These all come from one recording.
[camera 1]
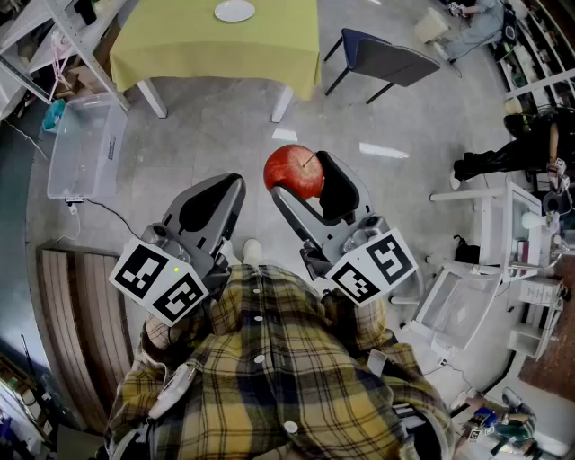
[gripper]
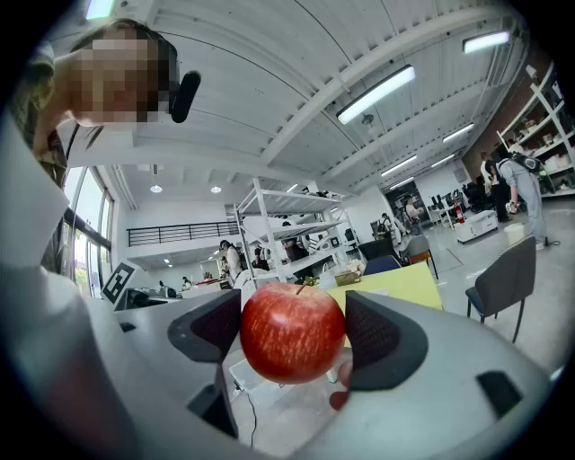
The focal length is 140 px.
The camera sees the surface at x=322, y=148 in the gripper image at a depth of 257 cm.
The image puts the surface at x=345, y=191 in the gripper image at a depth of 486 cm.
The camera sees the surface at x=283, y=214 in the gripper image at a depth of 244 cm.
